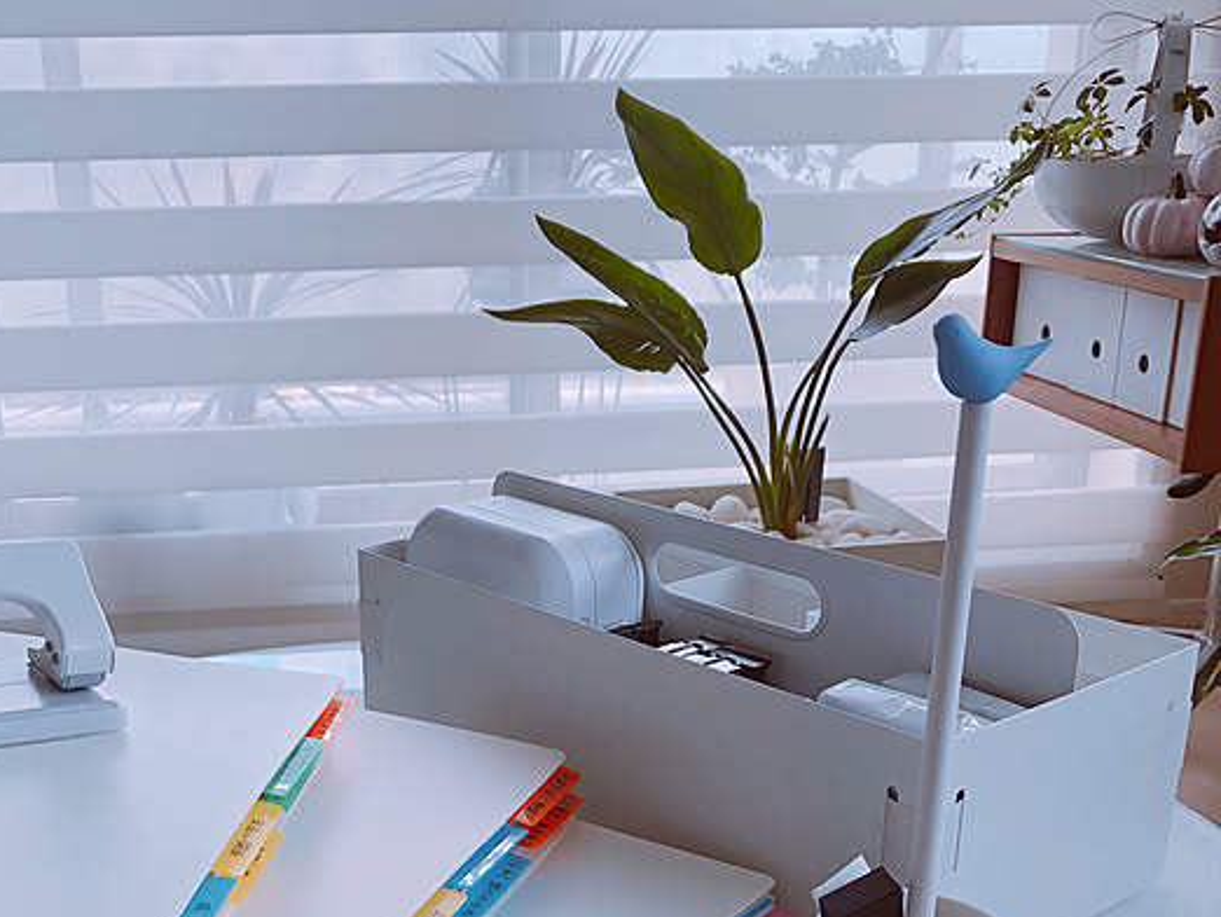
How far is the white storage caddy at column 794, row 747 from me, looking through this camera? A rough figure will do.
It's 104 cm away.
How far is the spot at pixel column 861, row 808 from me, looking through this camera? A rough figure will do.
It's 102 cm away.
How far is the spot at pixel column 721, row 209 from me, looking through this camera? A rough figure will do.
It's 138 cm away.
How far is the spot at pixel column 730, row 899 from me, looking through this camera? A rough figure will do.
It's 104 cm away.
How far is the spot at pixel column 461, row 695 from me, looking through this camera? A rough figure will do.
It's 125 cm away.
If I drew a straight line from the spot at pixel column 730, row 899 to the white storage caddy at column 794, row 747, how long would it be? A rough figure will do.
It's about 7 cm.
